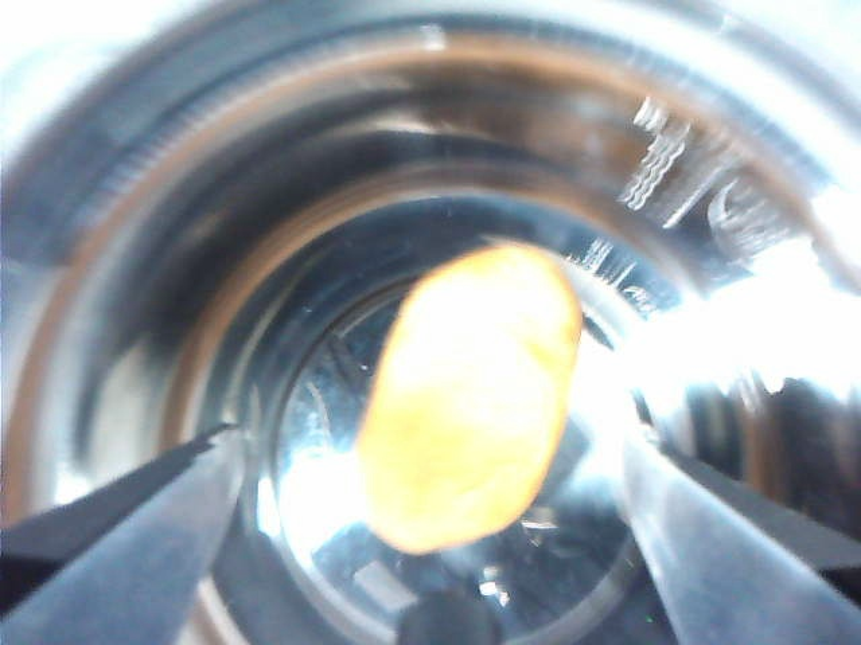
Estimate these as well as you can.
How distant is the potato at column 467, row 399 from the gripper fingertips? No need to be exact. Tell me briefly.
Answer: The potato at column 467, row 399 is located 0.02 metres from the end effector's fingertips.
